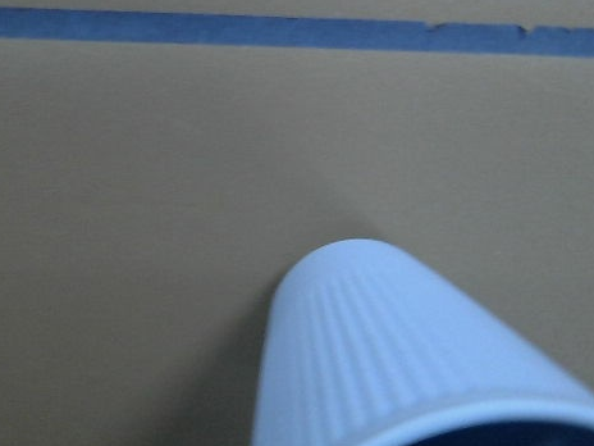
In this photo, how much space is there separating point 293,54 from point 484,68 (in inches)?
2.56

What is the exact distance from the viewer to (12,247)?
20.0 centimetres

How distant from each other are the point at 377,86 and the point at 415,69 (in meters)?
0.014

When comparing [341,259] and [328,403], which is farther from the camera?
[341,259]

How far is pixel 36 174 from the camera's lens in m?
0.197

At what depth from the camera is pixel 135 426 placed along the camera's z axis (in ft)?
0.697

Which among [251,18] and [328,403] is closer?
[328,403]

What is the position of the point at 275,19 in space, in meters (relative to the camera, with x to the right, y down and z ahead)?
(-0.007, -0.067, 0.194)

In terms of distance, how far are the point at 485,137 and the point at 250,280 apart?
9.5cm

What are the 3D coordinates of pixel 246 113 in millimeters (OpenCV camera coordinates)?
(-17, -37, 198)

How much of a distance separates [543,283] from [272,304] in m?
0.096

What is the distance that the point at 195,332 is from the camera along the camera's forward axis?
20.9cm

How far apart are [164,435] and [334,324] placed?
0.316 ft

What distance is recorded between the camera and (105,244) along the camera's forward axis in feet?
0.663

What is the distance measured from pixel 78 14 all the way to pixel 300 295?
11.6 centimetres

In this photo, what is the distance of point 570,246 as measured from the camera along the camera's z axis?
214 mm

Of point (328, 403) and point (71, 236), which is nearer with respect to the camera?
point (328, 403)

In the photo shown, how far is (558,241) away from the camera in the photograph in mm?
213

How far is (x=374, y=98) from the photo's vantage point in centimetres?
20.1

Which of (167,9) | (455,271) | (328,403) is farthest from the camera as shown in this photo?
(455,271)

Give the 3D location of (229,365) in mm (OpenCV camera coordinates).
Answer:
(-24, 50, 211)

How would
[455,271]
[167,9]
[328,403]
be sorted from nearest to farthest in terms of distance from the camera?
[328,403] < [167,9] < [455,271]

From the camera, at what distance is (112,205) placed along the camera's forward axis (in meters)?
0.200
